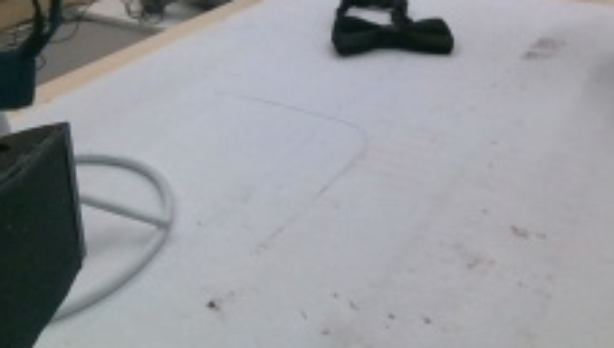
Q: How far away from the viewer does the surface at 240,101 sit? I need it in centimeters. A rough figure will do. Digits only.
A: 42
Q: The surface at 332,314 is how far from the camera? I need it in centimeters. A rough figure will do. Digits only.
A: 25
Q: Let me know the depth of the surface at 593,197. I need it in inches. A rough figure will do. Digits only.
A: 12
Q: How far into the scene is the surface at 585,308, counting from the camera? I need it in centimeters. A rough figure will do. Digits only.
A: 24
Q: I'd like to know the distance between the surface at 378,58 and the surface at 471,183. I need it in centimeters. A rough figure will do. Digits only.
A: 18
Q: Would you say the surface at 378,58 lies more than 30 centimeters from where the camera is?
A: Yes
